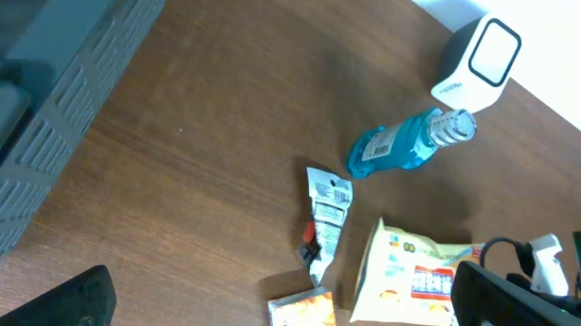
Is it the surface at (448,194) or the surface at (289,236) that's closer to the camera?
the surface at (289,236)
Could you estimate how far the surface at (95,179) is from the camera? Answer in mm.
353 millimeters
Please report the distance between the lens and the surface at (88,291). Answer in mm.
83 millimeters
